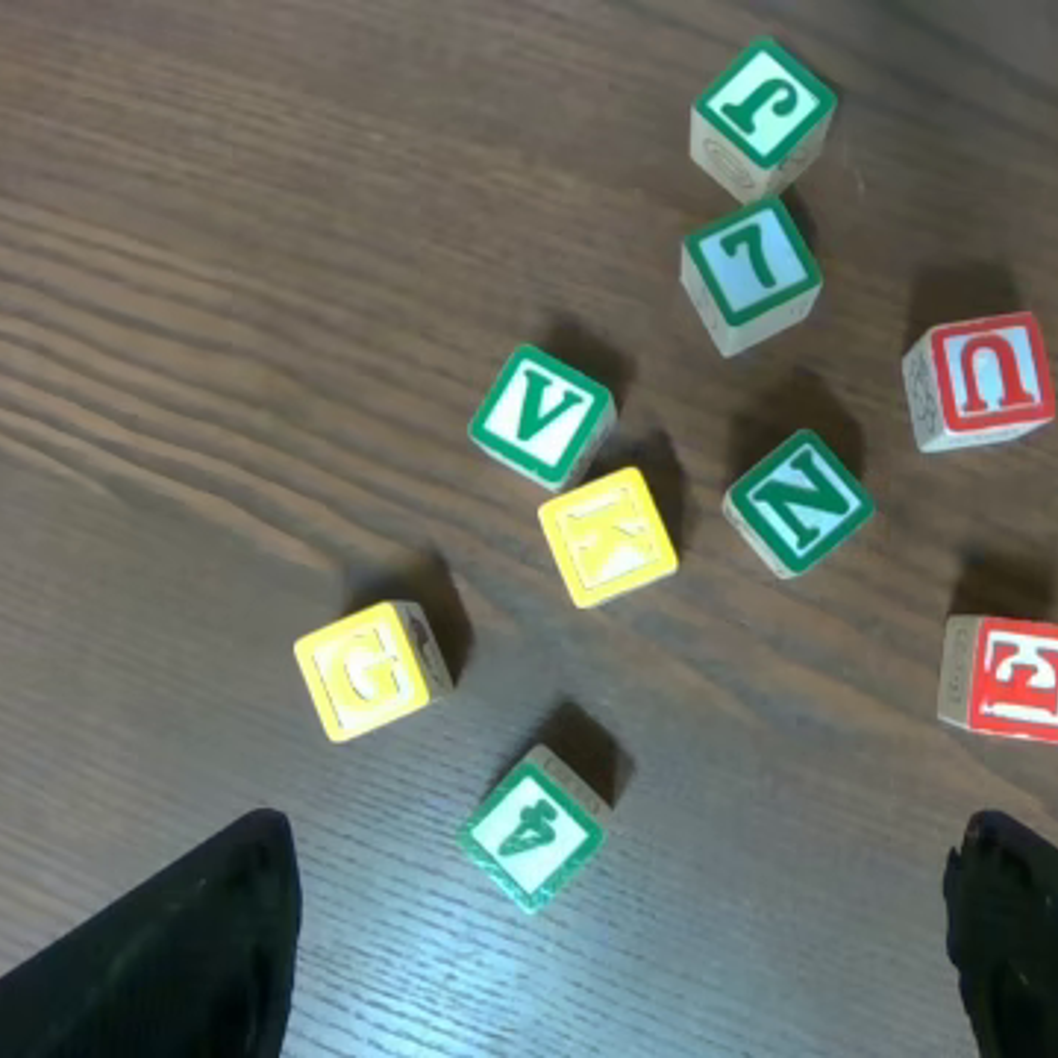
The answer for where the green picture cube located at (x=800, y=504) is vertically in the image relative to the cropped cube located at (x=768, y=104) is down.
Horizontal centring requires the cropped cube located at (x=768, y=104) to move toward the left.
